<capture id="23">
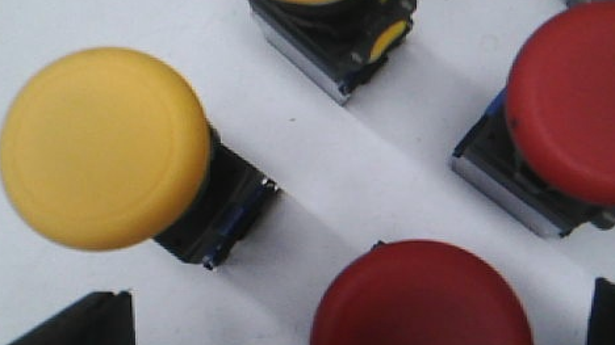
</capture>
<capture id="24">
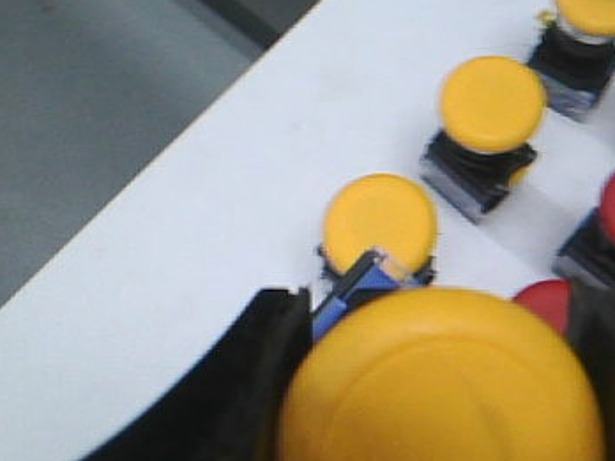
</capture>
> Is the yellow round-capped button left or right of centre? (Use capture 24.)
right
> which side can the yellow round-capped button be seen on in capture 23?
left
